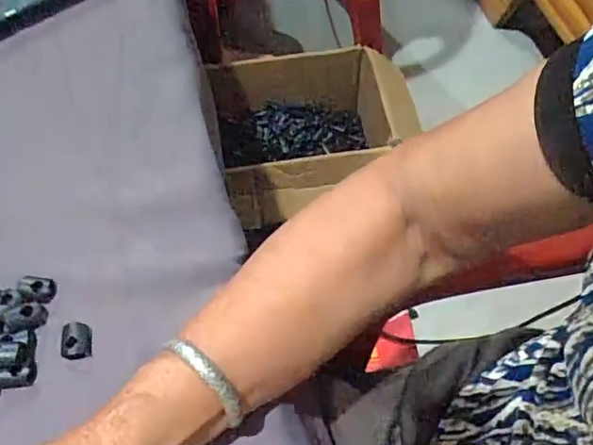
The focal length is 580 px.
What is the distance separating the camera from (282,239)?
1.067 ft

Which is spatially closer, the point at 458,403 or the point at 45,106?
the point at 458,403

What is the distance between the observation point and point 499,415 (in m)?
0.335

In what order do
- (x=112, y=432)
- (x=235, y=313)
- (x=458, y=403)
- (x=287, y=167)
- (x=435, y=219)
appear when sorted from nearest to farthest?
1. (x=112, y=432)
2. (x=235, y=313)
3. (x=435, y=219)
4. (x=458, y=403)
5. (x=287, y=167)

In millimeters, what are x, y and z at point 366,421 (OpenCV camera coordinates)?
(50, 144, 420)

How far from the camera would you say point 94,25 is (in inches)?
17.99

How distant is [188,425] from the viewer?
0.877 feet

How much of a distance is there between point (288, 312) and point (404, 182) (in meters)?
0.096

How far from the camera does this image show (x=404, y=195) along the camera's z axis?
0.324m

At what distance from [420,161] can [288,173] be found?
48.5cm

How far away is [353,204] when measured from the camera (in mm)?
327

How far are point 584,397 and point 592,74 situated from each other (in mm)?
138

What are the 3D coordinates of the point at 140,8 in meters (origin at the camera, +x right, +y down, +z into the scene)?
(-0.126, -0.174, 0.473)

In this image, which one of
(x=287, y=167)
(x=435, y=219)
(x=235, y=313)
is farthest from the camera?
(x=287, y=167)

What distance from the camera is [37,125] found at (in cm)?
47.4

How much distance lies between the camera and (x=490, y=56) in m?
1.241

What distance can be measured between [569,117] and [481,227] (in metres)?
0.081

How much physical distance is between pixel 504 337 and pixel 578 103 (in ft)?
0.754

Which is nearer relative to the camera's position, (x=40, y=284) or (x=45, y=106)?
(x=40, y=284)

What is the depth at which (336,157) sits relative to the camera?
79.7cm

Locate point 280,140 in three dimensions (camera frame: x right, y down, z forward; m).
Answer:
(-0.025, -0.130, 0.919)

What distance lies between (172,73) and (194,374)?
0.241m
